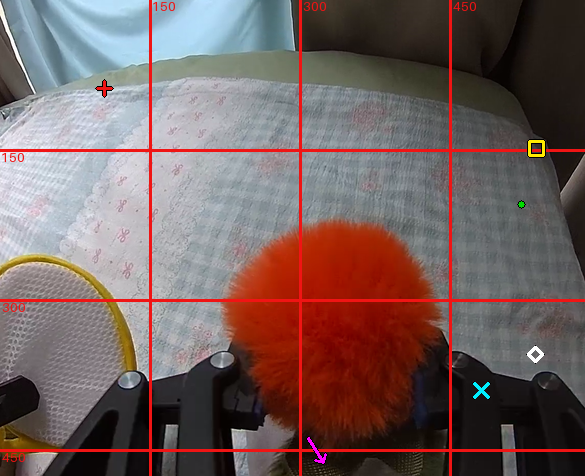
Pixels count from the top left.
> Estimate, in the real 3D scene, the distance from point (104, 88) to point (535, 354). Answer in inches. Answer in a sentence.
Point (535, 354) lies at a distance from point (104, 88) of about 29.9 in.
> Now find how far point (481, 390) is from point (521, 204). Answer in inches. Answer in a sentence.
The vector from point (521, 204) to point (481, 390) has a length of 10.1 in.
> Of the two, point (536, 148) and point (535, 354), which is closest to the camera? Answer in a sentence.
Between point (536, 148) and point (535, 354), the one that comes first in depth is point (535, 354).
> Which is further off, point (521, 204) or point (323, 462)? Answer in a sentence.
As for point (521, 204) and point (323, 462), the farther away is point (521, 204).
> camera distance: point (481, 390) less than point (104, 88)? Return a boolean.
True
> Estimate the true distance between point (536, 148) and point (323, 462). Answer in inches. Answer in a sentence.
Measured in 3D, the distance from point (536, 148) to point (323, 462) is 14.6 in.
